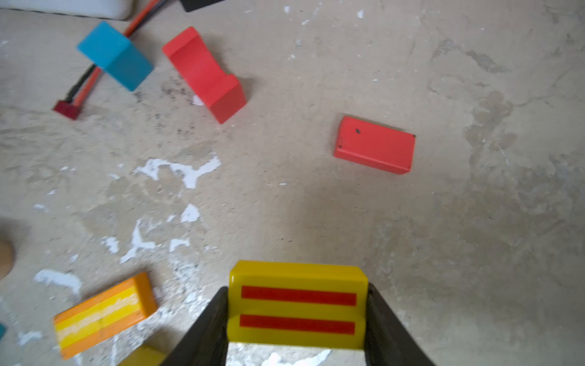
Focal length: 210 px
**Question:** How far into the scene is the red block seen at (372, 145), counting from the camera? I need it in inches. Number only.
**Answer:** 6.4

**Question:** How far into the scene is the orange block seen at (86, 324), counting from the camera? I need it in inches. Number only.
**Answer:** 5.6

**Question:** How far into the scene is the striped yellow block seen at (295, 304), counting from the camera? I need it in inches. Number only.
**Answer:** 3.2

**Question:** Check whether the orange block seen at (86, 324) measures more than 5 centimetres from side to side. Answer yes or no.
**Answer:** no

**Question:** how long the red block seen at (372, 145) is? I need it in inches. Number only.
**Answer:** 2.4

